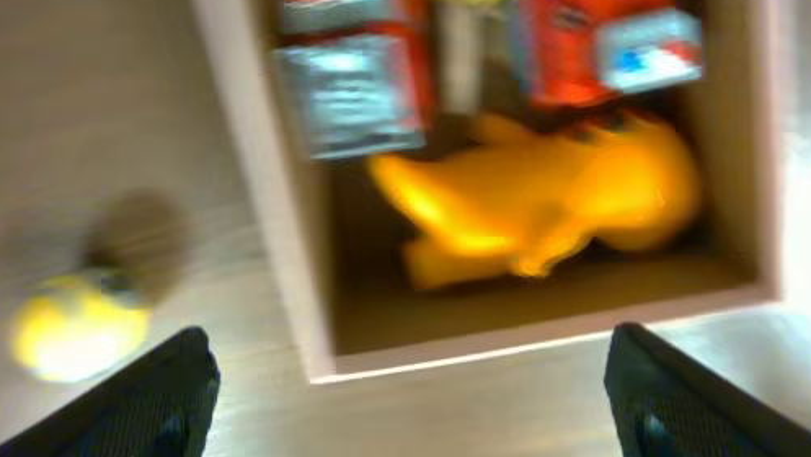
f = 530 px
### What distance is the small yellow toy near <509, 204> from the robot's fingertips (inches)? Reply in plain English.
Straight-line range from the fingertips to the small yellow toy near <509, 204>: 5.8 in.

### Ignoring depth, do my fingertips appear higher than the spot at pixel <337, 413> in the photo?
Yes.

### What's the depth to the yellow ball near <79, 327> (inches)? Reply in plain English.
In camera coordinates, the yellow ball near <79, 327> has a depth of 10.4 in.

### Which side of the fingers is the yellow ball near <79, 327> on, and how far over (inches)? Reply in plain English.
Lining my fingers up with the yellow ball near <79, 327> takes a sideways move of 6.7 in left.

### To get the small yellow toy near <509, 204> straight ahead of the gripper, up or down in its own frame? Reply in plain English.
In gripper coordinates, pointing straight at the small yellow toy near <509, 204> requires the gripper to move down.

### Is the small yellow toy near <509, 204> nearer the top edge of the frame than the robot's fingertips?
Yes.

